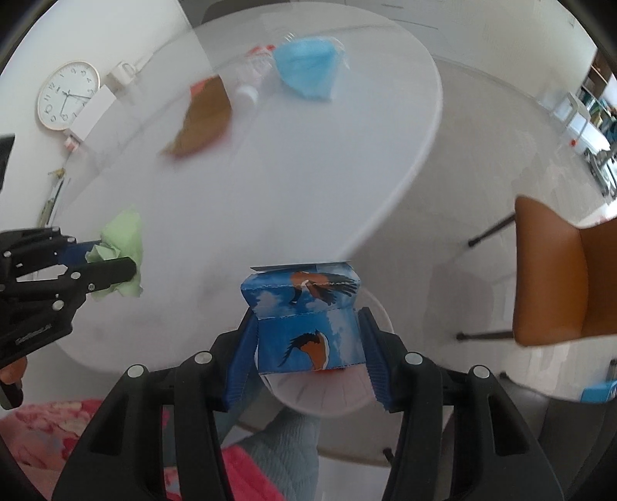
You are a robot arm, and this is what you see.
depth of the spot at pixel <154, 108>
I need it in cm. About 34.7 cm from the camera.
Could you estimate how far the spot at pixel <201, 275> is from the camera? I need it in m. Looks like 0.215 m.
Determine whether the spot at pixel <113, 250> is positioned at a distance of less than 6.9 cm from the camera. No.
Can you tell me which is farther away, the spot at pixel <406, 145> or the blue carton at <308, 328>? The spot at pixel <406, 145>, by depth.
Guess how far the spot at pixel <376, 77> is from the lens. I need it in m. Its depth is about 0.267 m.
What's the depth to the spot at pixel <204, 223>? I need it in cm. Approximately 23.2 cm.
